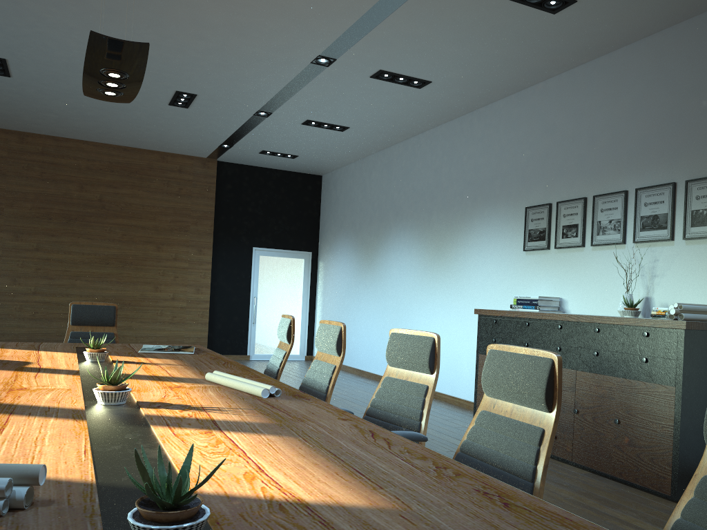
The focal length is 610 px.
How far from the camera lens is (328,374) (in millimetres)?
3699

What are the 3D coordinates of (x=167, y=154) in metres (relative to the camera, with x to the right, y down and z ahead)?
(-3.31, -2.46, 10.88)

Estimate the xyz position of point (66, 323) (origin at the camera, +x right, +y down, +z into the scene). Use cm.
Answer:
(-480, 50, 1023)

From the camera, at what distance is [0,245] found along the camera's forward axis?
32.2 ft

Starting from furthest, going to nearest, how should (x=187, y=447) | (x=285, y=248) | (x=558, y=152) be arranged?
(x=285, y=248)
(x=558, y=152)
(x=187, y=447)

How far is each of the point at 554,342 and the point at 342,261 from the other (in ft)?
20.8

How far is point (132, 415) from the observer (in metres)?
2.26

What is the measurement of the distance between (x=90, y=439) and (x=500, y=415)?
1408mm

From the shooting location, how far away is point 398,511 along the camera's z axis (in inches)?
53.7

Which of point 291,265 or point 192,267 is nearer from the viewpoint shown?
point 192,267

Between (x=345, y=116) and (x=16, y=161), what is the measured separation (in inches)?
220

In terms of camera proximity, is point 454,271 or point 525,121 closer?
point 525,121

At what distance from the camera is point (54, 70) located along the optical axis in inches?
275

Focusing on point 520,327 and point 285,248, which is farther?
point 285,248

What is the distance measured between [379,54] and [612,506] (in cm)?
455

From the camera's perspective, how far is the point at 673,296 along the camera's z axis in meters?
5.04

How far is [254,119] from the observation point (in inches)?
339

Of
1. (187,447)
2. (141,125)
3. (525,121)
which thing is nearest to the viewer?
(187,447)

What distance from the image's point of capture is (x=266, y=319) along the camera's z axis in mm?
11830

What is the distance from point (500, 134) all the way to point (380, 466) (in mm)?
6191

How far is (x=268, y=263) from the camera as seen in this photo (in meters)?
11.8

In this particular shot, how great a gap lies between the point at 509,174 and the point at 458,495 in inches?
237

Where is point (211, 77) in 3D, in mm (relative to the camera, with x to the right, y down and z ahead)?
(-1620, -2464, 6985)
